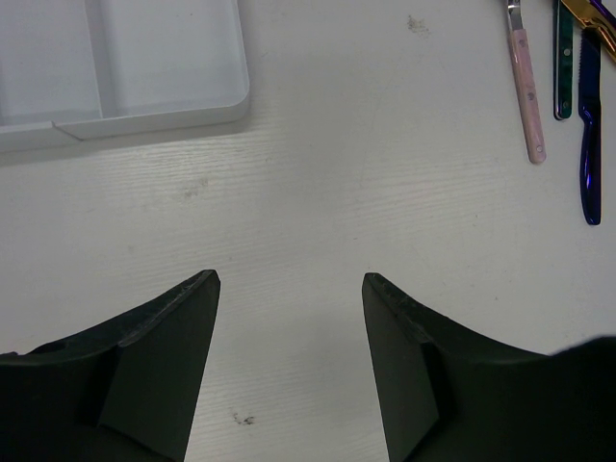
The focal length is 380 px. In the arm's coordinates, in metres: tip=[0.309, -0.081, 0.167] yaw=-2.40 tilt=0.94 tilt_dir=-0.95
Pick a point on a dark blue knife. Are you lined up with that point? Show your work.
Dark blue knife: at (589, 106)
Spot straight below the gripper: (268, 266)
Gap right in the image ≈ 0.285 m
Gap up in the image ≈ 0.142 m
Image right, in the arm's axes = (cos(yaw), sin(yaw)) = (cos(-2.40), sin(-2.40)) = (-0.737, -0.675)
Image up, in the arm's axes = (-sin(yaw), cos(yaw)) = (0.675, -0.737)
Move = gap right · image right + gap up · image up = 0.285 · (-0.737, -0.675) + 0.142 · (0.675, -0.737) = (-0.114, -0.297) m
New position = tip + move = (0.309, -0.081) + (-0.114, -0.297) = (0.195, -0.378) m
Distance to move = √((-0.114)² + (-0.297)²) = 0.318 m
Lined up (within 0.02 m)? 0.318 ≥ 0.02, so no
